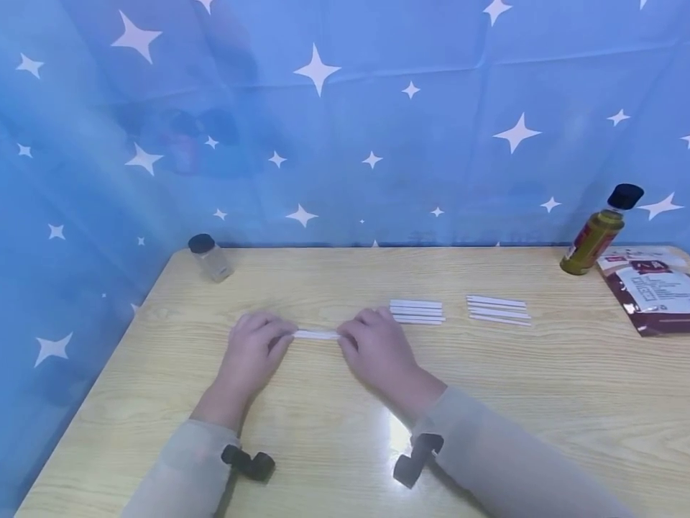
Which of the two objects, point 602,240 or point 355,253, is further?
point 355,253

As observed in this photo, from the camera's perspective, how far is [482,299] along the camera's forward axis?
57.5 centimetres

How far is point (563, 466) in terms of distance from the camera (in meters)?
0.383

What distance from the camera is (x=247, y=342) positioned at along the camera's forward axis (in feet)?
1.631

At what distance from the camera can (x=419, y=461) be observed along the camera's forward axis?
400 millimetres

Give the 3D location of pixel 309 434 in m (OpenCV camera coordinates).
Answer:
(-0.048, 0.263, 0.458)

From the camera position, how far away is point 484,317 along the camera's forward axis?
0.553 m

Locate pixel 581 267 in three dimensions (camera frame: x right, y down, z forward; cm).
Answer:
(40.5, 1.6, 58.4)

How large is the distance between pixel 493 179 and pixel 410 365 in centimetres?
35.5

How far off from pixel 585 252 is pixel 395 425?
431 mm

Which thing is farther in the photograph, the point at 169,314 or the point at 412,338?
the point at 169,314

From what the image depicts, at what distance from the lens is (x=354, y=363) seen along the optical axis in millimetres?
490

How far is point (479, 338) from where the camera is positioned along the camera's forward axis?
528 mm

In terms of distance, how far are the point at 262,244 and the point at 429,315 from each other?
37.7 cm

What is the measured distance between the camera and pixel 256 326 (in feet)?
1.710

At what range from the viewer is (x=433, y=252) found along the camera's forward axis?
0.666m

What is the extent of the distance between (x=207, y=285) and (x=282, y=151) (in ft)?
1.046

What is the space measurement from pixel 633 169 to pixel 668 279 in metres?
0.205

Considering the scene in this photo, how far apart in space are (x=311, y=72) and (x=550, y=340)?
1.791ft

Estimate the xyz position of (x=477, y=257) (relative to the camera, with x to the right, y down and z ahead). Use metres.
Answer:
(0.249, -0.002, 0.639)
